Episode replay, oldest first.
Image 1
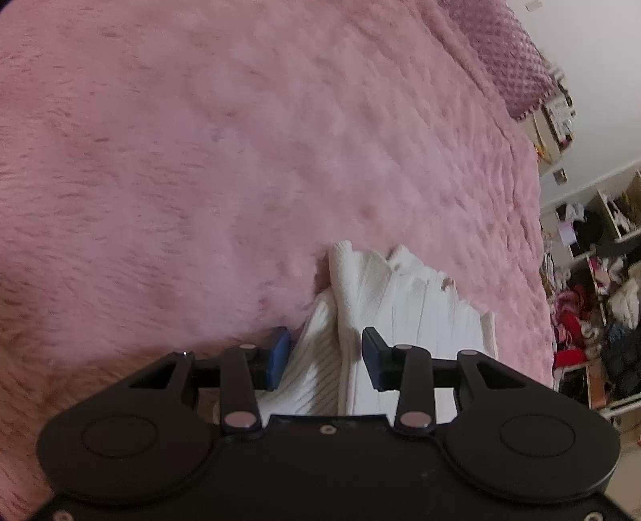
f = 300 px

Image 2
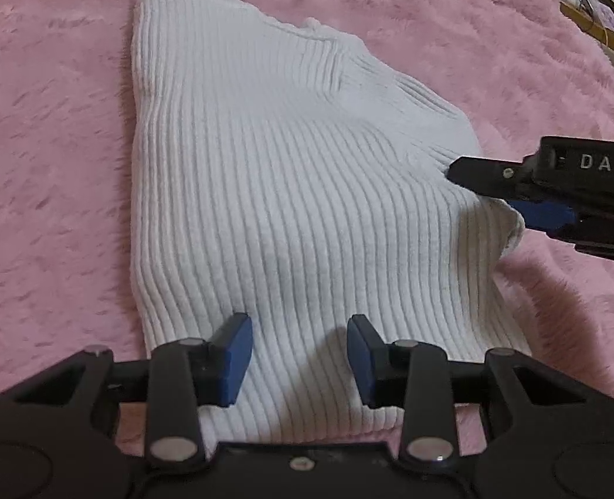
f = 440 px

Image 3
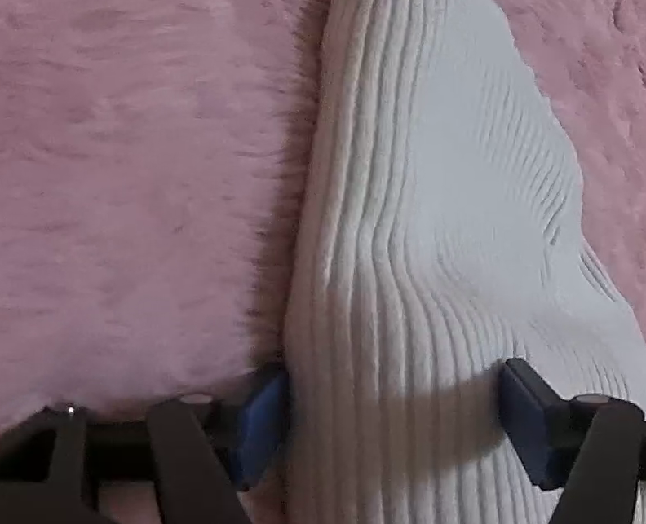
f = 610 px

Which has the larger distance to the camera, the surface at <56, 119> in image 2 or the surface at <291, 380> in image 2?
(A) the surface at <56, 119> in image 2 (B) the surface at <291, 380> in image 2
A
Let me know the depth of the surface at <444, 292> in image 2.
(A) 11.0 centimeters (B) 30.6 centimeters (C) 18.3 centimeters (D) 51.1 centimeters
C
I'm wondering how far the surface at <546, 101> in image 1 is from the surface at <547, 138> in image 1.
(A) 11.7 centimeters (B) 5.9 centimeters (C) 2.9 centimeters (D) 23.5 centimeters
D
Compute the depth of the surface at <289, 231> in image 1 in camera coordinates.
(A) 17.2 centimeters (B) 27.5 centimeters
A
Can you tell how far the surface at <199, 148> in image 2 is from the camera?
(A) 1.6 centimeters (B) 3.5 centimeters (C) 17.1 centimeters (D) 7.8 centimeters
C
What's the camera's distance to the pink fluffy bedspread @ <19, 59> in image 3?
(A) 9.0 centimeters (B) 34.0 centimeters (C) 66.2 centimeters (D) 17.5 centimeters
A
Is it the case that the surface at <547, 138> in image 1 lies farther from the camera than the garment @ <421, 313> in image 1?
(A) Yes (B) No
A
